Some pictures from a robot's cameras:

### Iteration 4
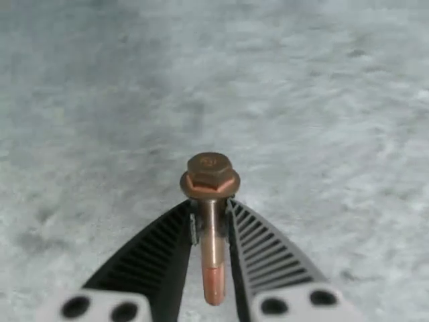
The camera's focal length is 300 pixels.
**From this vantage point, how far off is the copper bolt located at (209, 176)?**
Estimated at 0.106 meters.


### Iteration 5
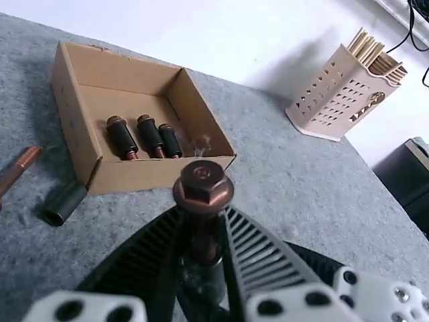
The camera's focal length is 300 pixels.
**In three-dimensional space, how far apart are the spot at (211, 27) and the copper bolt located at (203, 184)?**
~0.442 meters


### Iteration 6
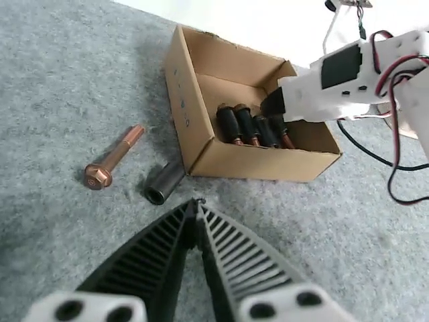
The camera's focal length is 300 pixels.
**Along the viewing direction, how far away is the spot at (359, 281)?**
It's roughly 0.269 meters from the lens.


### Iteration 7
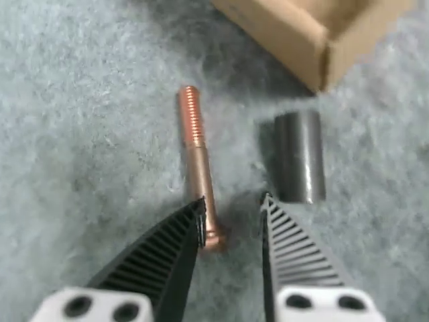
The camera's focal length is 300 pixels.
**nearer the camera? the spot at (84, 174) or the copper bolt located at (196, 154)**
The copper bolt located at (196, 154), it seems.

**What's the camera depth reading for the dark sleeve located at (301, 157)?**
Estimated at 0.117 meters.

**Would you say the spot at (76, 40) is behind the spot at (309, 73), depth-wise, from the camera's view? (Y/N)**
Y

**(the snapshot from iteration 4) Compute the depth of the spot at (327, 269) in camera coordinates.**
It's roughly 0.206 meters from the lens.

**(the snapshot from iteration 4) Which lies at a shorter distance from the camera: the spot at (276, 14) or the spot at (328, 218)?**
The closer one is the spot at (276, 14).

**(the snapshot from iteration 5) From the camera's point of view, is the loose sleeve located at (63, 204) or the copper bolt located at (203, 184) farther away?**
The loose sleeve is the more distant one.

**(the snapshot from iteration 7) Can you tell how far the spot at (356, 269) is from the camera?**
Maybe 0.120 meters.

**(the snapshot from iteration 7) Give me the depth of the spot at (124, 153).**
0.156 meters, roughly.

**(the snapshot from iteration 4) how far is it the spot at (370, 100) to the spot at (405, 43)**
~0.031 meters

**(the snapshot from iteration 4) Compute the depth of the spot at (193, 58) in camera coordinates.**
0.162 meters, roughly.

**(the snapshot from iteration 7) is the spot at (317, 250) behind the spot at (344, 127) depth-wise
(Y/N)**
N

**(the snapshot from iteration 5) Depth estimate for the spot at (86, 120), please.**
Its depth is about 0.246 meters.

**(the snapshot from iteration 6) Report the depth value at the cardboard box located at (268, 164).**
That's 0.278 meters.

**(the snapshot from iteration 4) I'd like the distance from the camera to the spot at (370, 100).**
I'd say 0.162 meters.

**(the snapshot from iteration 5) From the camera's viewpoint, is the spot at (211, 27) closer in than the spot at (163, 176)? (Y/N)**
N

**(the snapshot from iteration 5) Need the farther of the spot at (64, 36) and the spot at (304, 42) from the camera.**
It would be the spot at (304, 42).

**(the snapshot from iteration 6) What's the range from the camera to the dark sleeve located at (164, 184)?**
I'd estimate 0.230 meters.

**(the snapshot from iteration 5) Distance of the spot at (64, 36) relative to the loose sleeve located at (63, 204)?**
~0.269 meters

